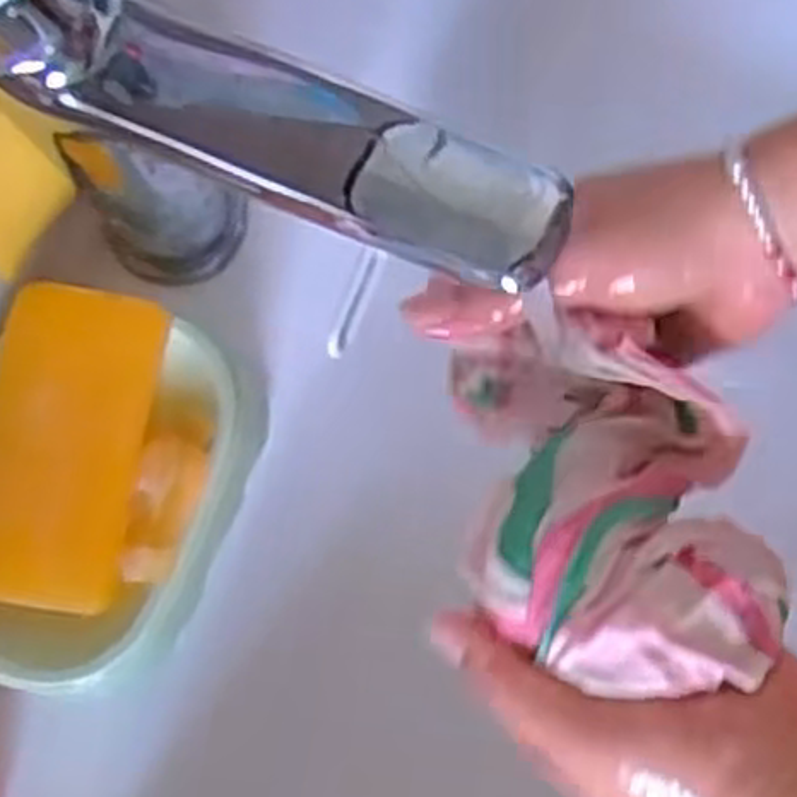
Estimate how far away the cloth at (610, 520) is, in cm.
40.5
